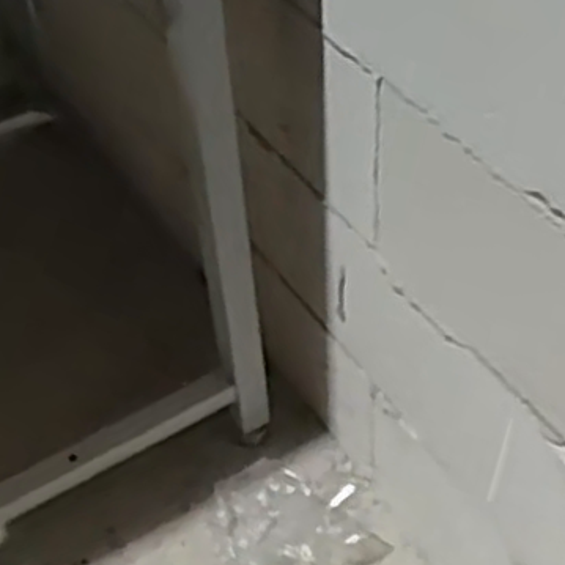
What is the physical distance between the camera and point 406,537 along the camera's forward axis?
1165 millimetres

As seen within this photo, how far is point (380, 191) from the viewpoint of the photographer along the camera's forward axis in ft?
2.94

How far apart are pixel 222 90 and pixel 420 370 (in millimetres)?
309

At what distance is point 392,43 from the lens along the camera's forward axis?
77.9 centimetres

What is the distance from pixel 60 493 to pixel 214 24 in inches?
21.35

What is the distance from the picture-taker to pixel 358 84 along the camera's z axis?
846 millimetres

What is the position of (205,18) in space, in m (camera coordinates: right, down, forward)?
(-0.063, -0.215, 0.865)

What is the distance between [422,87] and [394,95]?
0.141 ft

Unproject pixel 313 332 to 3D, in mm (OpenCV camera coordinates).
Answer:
(36, 58, 1224)

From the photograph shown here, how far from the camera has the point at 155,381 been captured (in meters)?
1.27

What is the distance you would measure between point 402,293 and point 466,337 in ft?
0.29

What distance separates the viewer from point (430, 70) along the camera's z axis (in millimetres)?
752

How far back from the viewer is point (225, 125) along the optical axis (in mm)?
934

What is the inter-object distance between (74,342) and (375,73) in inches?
23.31

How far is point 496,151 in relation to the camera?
0.72m

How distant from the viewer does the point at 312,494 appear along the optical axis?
119.7cm

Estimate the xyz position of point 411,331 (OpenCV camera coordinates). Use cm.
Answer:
(11.7, 4.4, 95.9)
